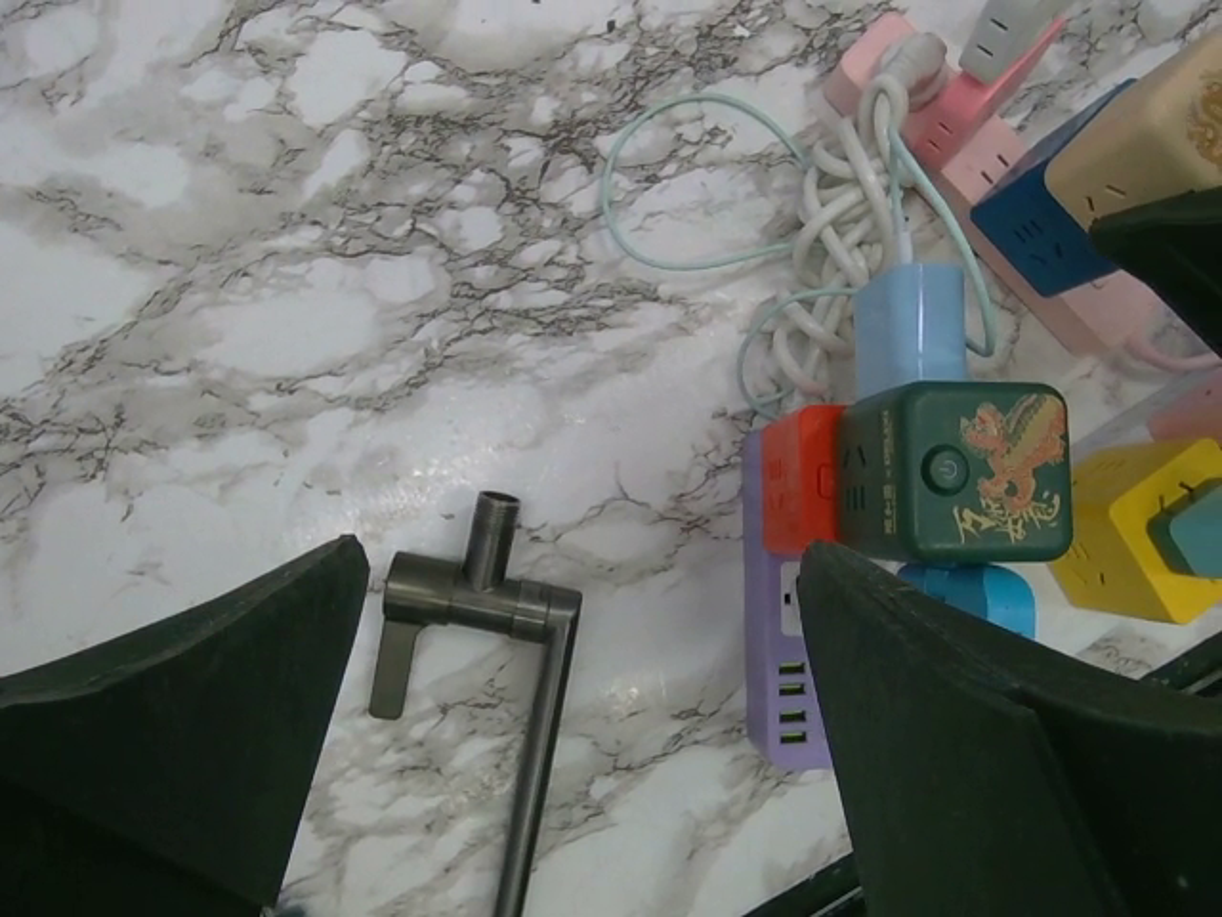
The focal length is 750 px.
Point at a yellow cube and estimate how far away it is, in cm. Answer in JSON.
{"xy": [1114, 572], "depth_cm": 31.8}
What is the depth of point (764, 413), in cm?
37.6
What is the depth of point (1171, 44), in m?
0.415
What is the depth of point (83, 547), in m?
0.335
